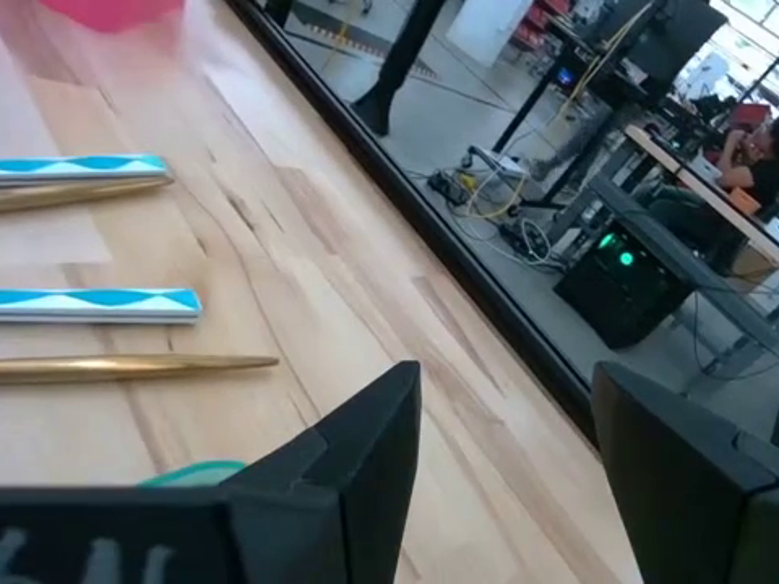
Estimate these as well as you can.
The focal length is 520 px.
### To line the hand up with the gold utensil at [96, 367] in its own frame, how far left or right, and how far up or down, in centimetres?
Go 14.6 centimetres to the left and 3.7 centimetres down.

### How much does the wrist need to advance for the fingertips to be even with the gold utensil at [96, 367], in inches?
3.0 inches ahead.

